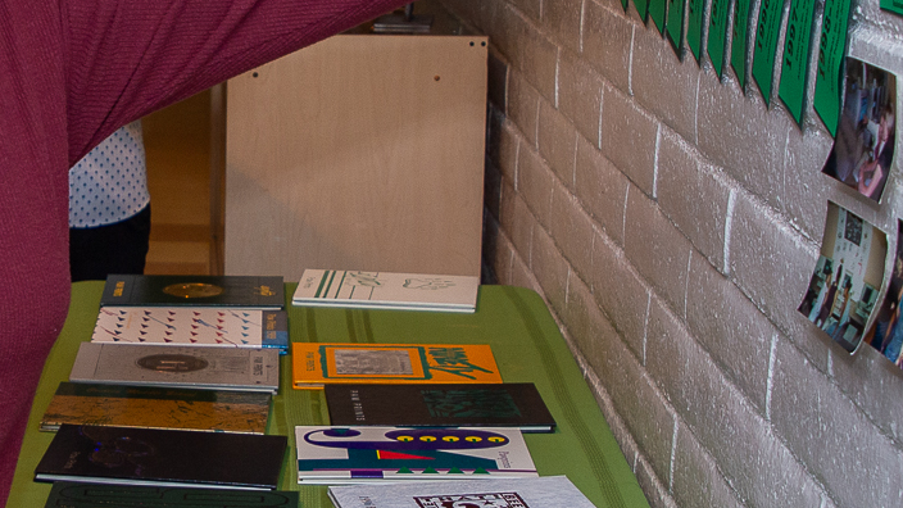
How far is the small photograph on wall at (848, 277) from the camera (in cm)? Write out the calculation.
Edge pixels: (863, 218), (828, 336)
Physical size ≈ 9.4 cm
Size in pixels = √((863 - 828)² + (336 - 218)²) = 123 px
Focal length ≈ 1840 px
Depth = focal length · physical size / size in pixels = 1840 · 9.4 / 123 = 140.6 cm
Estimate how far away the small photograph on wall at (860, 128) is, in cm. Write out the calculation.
Edge pixels: (876, 66), (852, 188)
Physical size ≈ 9.3 cm
Size in pixels = √((876 - 852)² + (188 - 66)²) = 124 px
Depth = focal length · physical size / size in pixels = 1840 · 9.3 / 124 = 138.0 cm
